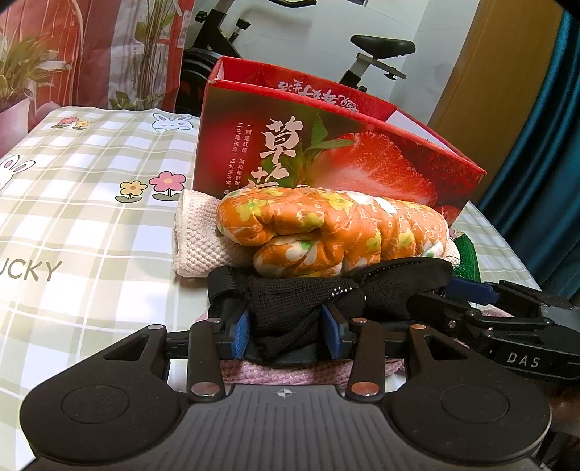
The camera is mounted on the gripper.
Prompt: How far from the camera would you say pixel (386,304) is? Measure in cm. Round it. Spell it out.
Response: seventeen centimetres

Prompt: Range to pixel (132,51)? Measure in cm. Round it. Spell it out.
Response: forty-nine centimetres

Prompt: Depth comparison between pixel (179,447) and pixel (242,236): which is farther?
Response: pixel (242,236)

